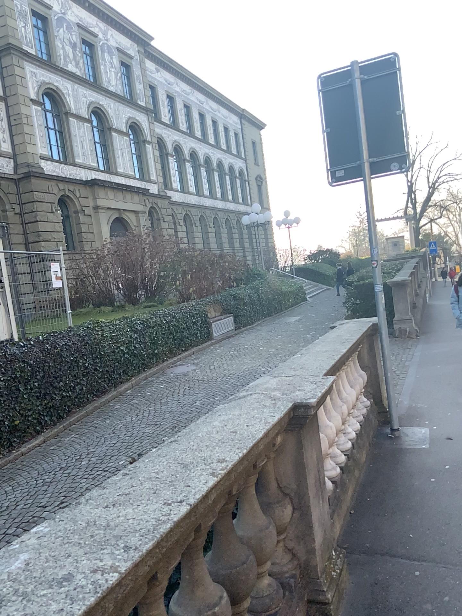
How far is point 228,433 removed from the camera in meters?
1.77

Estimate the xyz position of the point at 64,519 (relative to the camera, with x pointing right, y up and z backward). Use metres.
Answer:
(-0.38, -0.50, -1.17)

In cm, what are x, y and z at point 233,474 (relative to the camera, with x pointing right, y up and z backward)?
(1, -57, -167)

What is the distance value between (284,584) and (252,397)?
2.67 feet

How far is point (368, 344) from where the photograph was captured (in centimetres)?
478

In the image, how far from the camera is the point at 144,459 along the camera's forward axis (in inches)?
60.3

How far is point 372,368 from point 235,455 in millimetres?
3597

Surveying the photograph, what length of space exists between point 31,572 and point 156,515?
29 centimetres

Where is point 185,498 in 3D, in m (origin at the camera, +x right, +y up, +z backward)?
(-0.11, -0.48, -1.26)

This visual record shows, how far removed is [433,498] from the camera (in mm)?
3434

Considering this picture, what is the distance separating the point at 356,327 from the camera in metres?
4.23

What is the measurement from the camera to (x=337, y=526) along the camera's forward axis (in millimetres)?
2969

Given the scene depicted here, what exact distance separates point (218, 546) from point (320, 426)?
1.07 m

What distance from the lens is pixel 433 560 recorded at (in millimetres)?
2730

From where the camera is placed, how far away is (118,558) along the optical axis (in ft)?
3.31

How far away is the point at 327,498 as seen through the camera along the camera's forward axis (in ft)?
9.73
